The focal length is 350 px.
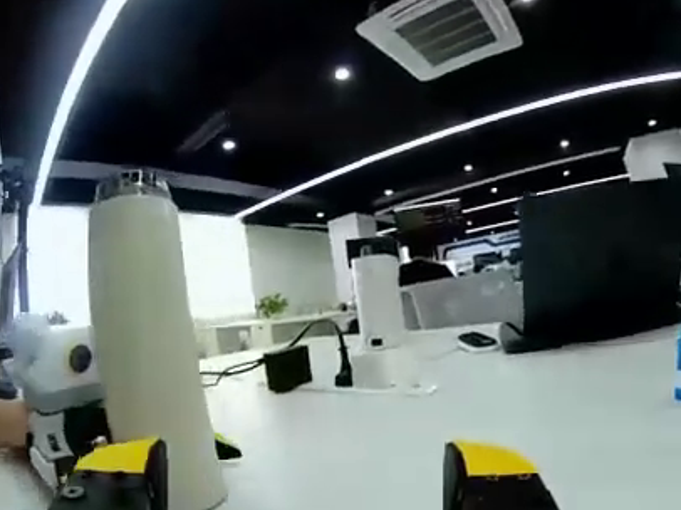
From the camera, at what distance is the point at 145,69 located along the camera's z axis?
2.393 meters

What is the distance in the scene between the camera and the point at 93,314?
16.4 cm

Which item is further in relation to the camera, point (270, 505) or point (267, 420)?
point (267, 420)

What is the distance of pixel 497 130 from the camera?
4.350 m

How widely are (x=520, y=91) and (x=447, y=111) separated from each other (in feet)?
3.103

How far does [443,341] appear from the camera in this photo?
757 mm

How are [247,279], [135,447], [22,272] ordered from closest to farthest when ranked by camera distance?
[135,447] → [22,272] → [247,279]

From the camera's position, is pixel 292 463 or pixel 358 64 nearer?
pixel 292 463

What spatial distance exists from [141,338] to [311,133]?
4.236m

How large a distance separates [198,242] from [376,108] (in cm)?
351.7

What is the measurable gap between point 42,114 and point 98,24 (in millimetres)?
1623

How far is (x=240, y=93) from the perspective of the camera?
310.4cm

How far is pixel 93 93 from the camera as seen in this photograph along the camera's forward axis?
2407 mm

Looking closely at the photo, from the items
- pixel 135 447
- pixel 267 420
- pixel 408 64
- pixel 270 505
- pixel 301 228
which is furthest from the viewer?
pixel 301 228

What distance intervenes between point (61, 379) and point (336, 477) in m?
0.211

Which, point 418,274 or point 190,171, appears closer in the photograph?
point 418,274

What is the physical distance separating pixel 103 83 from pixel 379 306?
10.302ft

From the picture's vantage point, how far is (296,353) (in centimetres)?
50.1

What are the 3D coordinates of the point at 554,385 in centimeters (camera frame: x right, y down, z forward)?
(23.7, 13.3, 31.5)

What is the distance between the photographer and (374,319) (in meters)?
0.798

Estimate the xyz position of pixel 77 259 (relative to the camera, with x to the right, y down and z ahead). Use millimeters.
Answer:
(-3445, -19, 3742)

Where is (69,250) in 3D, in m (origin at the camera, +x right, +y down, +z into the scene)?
(-3.529, -0.137, 3.655)

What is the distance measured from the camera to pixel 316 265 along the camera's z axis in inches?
269.45
